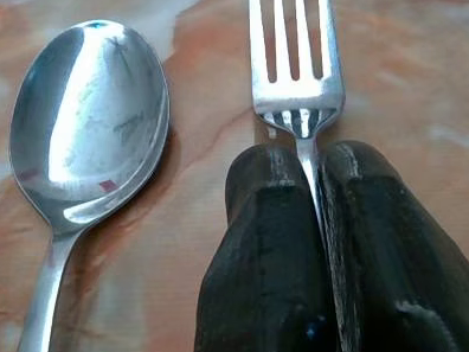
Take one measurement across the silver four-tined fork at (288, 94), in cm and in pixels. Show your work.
Physical size ≈ 2.6 cm
Edges: (254, 99), (342, 88)
Apparent size = √((342 - 254)² + (99 - 88)²) = 89 px
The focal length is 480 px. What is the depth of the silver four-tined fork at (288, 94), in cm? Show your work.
Depth = focal length · physical size / apparent size = 480 · 2.6 / 89 = 14.0 cm
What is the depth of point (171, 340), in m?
0.094
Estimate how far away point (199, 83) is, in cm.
14.0
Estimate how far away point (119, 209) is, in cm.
11.3
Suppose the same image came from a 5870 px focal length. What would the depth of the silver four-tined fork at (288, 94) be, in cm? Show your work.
Depth = focal length · physical size / apparent size = 5870 · 2.6 / 89 = 171.5 cm
